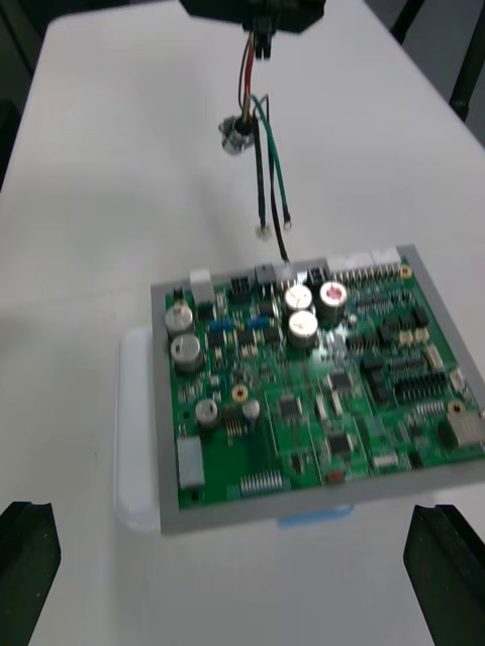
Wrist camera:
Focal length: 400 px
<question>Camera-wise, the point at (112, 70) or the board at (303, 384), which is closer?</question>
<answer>The board at (303, 384), it seems.</answer>
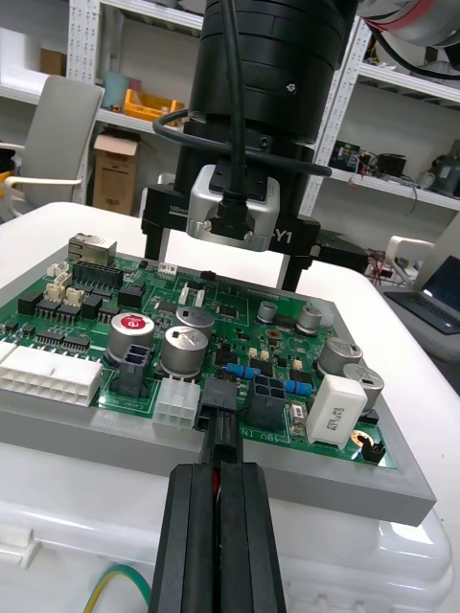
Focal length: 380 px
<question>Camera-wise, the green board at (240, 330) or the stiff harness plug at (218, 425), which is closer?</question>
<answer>The stiff harness plug, it seems.</answer>
